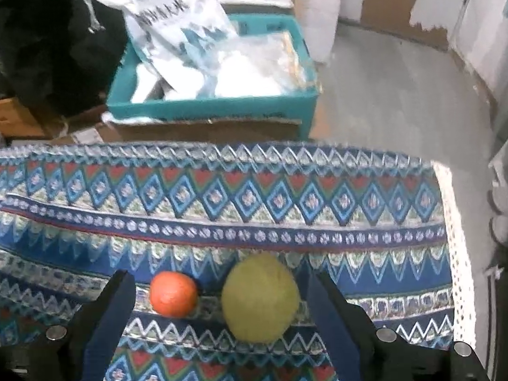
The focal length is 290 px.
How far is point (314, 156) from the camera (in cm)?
32.1
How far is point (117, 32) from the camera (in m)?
0.48
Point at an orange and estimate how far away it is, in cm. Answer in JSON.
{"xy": [171, 289], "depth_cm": 24.7}
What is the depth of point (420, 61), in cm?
103.3
